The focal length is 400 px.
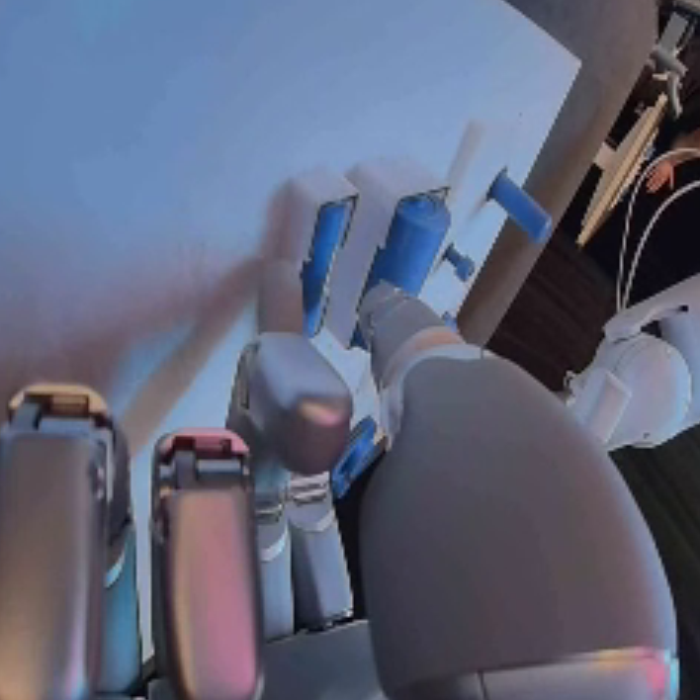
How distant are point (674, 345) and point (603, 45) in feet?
0.788

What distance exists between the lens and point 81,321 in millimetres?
90

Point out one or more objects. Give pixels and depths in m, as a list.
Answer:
- board [96, 164]: 0.074 m

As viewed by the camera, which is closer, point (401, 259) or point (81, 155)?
point (81, 155)

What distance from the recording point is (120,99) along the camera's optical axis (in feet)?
0.231

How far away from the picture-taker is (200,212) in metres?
0.104

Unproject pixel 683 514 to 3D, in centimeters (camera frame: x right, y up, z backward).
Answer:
(156.0, -57.7, -140.2)

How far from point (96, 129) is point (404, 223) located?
107mm

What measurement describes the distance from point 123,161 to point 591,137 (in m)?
0.589

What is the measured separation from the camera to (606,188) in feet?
4.424

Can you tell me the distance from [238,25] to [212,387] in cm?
10.6

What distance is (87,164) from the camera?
7.2 centimetres

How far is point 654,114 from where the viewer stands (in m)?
1.134

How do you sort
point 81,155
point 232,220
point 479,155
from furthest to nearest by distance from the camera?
point 479,155 → point 232,220 → point 81,155

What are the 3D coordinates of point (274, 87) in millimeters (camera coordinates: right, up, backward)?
(-20, 57, -100)

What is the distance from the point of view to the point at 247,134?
10.2 centimetres

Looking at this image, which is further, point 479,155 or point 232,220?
point 479,155

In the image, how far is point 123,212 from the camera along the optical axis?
8.5 centimetres
